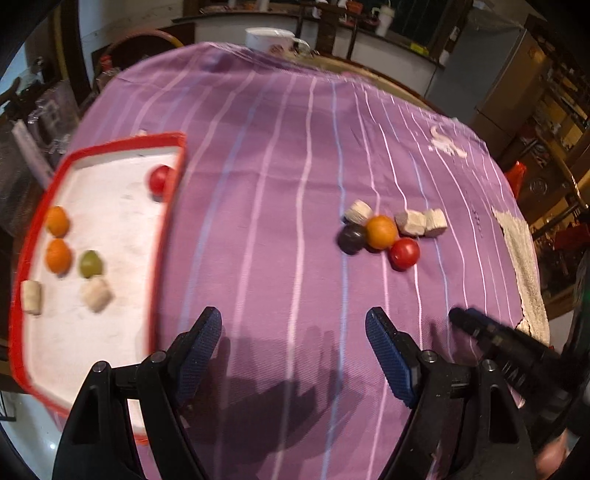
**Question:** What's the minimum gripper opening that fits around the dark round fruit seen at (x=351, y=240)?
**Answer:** 2.7 centimetres

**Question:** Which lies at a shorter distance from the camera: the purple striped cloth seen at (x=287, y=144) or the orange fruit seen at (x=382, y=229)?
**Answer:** the orange fruit

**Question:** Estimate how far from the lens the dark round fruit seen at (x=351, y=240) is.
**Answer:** 20.0 centimetres

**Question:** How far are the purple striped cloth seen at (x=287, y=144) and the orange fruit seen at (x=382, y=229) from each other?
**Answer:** 15.8 centimetres

